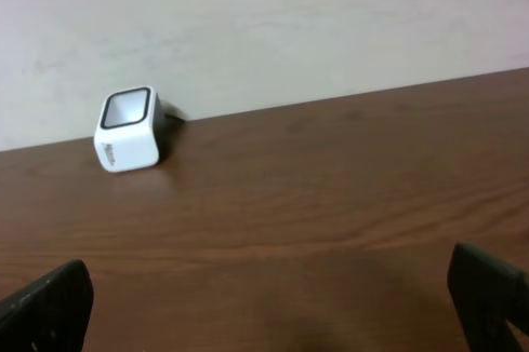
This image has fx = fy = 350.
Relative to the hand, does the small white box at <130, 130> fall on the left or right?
left
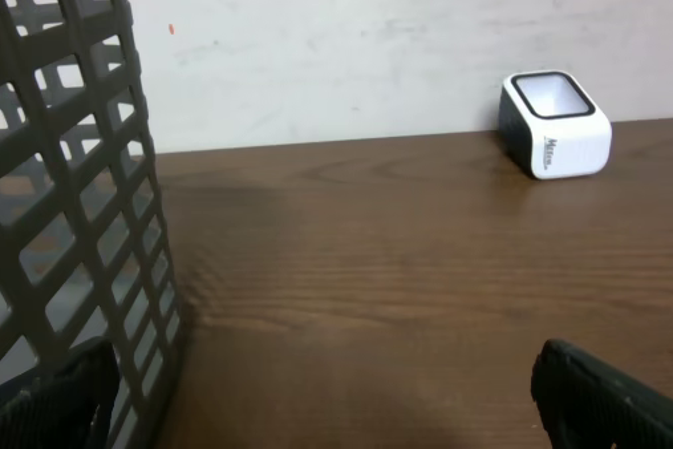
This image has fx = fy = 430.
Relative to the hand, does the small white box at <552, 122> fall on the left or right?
right
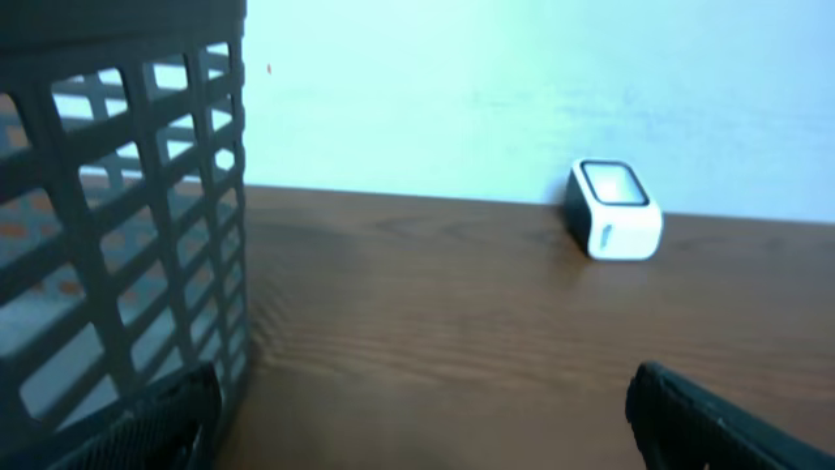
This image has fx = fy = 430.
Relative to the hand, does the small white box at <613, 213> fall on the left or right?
right
